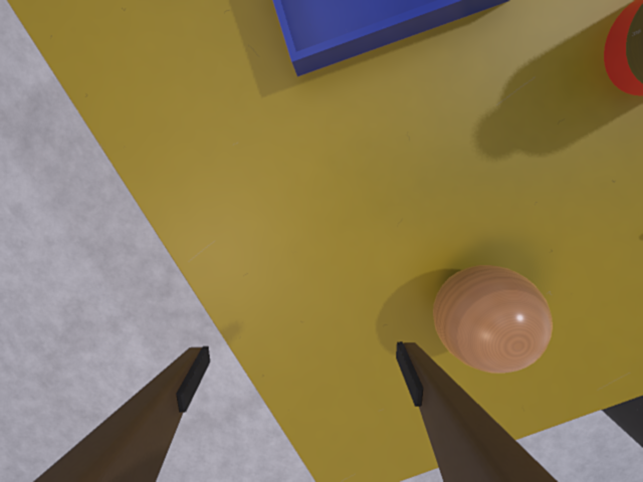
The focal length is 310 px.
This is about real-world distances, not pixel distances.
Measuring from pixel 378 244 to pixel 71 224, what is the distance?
1.39m

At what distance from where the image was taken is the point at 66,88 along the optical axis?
0.678ft

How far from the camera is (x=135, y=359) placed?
1.33m

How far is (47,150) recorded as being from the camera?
1.13m

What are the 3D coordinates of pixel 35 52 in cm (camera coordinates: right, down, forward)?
(-96.0, -63.3, 105.3)

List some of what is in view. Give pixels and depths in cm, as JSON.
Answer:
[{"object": "ball", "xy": [492, 318], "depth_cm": 17.2}]

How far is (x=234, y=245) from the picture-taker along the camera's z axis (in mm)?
230

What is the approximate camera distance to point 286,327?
24.5cm

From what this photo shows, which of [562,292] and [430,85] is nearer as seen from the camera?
[430,85]

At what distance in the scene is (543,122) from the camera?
0.668 feet

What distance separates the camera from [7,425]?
1435mm

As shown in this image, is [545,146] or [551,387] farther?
[551,387]

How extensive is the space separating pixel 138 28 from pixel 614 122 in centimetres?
31.0

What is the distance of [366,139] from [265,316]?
0.493 ft

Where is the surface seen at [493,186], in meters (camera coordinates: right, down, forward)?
(0.118, -0.037, 0.214)

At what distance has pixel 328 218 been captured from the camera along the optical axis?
223 mm

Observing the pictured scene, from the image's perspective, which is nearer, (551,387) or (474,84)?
(474,84)

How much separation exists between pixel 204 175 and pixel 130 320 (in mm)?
1335
